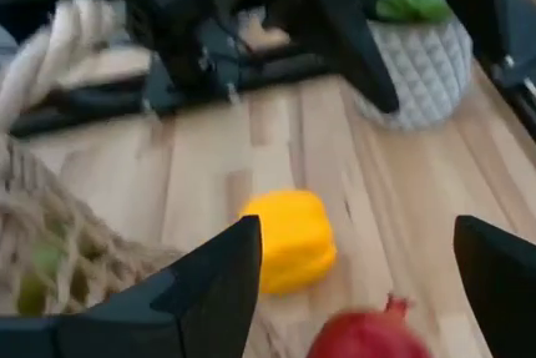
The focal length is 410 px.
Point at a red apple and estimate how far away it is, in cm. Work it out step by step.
Pixel: (365, 352)
Edge pixels: (315, 338), (420, 338)
Size in the image = 420 − 315 = 105 px
Physical size ≈ 6.5 cm
Distance from the camera = focal length × physical size ÷ size in the image = 410 × 6.5 ÷ 105 = 25.4 cm
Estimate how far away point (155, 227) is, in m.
0.400
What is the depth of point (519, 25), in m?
1.926
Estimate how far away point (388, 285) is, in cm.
33.4
